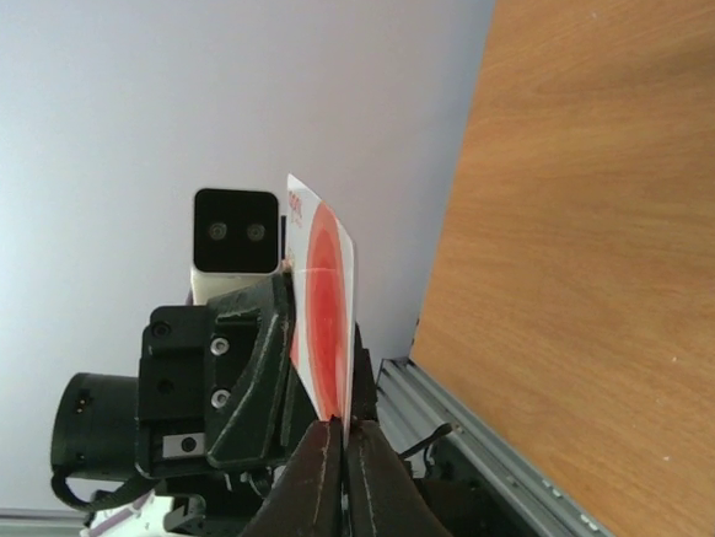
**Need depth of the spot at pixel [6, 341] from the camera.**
58.6 centimeters

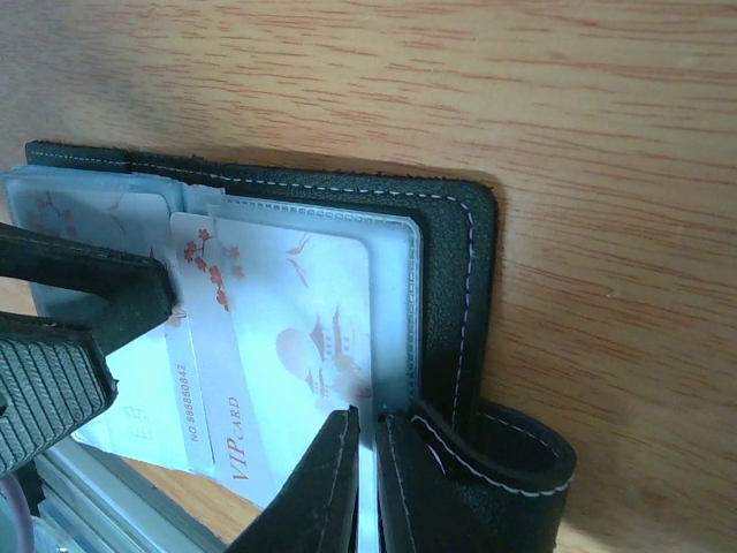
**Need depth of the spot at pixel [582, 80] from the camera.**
6.2 centimeters

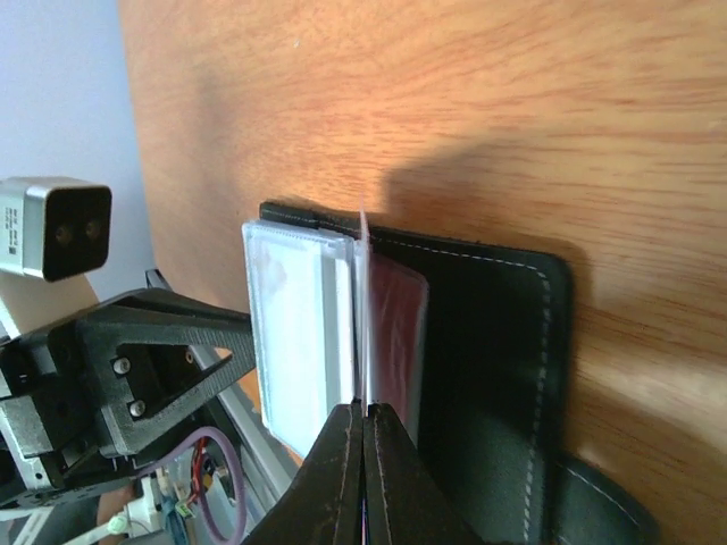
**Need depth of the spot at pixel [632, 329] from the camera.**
7.5 centimeters

